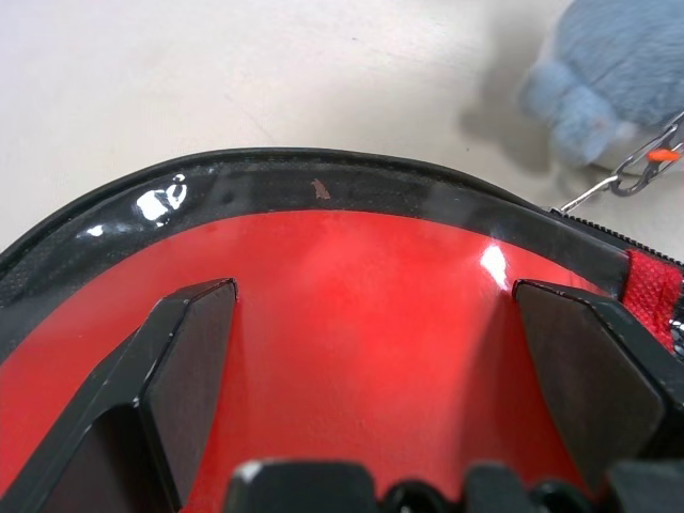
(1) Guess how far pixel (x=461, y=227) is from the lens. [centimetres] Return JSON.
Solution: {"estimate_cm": 11.5}
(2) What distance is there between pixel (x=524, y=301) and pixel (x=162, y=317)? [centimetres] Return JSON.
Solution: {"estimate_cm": 8.1}
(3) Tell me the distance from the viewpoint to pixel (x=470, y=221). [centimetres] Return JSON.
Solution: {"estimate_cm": 11.5}
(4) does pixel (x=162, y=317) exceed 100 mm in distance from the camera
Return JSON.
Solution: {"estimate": false}
